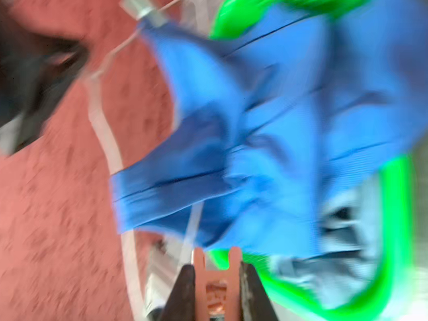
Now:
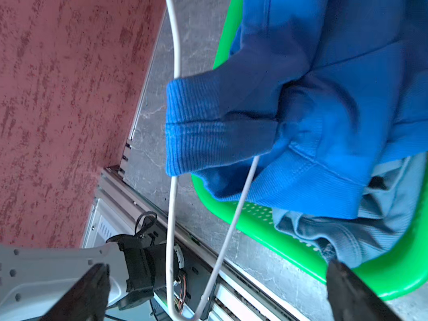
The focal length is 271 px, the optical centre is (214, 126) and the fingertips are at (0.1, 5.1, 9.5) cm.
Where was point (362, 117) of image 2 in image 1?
[293, 162]
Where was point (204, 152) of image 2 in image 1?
[142, 212]
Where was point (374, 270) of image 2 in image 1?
[363, 302]
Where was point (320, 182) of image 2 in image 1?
[280, 223]
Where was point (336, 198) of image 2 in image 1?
[296, 235]
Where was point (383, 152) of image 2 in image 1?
[325, 187]
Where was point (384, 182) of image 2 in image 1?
[350, 212]
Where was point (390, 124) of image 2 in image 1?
[319, 162]
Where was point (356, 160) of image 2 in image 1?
[298, 199]
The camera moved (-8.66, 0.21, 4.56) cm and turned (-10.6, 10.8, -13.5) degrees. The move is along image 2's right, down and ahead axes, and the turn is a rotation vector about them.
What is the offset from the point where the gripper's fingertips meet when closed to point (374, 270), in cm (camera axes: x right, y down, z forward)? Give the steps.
In image 1: (363, 302)
Lens distortion: small
Corrected for the turn = (363, 302) rotated by (10.6, -10.8, 13.5) degrees = (260, 249)
Shift in x = 260 - 374 = -114 px
Pixels from centre = 260 - 214 = 46 px
Depth = (focal length * move right - pixels from centre * move ahead) / shift = (271 * (-8.66) - 46 * 4.56) / (-114) = (-2346.86 - 209.76) / (-114) = -2556.62 / (-114) = 22.4 cm
Right of the camera ≈ 13.3 cm
Down from the camera ≈ 11.2 cm
Offset = (right, down, depth) - fingertips = (13.3, 11.2, 22.4) - (0.1, 5.1, 9.5) = (13.2, 6.1, 12.9) cm
Between the fingers? no
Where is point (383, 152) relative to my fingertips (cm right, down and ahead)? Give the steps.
In image 1: (325, 187)
Lens distortion: small
Corrected for the turn = (325, 187) rotated by (10.6, -10.8, 13.5) degrees = (257, 151)
Shift in x = 257 - 383 = -126 px
Pixels from centre = 257 - 214 = 43 px
Depth = (focal length * move right - pixels from centre * move ahead) / shift = (271 * (-8.66) - 43 * 4.56) / (-126) = (-2346.86 - 196.08) / (-126) = -2542.94 / (-126) = 20.2 cm
Right of the camera = (x - centre x) * depth / focal length = (383 - 214) * 20.2 / 271 = 12.6 cm
Down from the camera = (y - centre y) * depth / focal length = (152 - 126) * 20.2 / 271 = 1.9 cm
Offset = (right, down, depth) - fingertips = (12.6, 1.9, 20.2) - (0.1, 5.1, 9.5) = (12.5, -3.2, 10.7) cm
Between the fingers? no
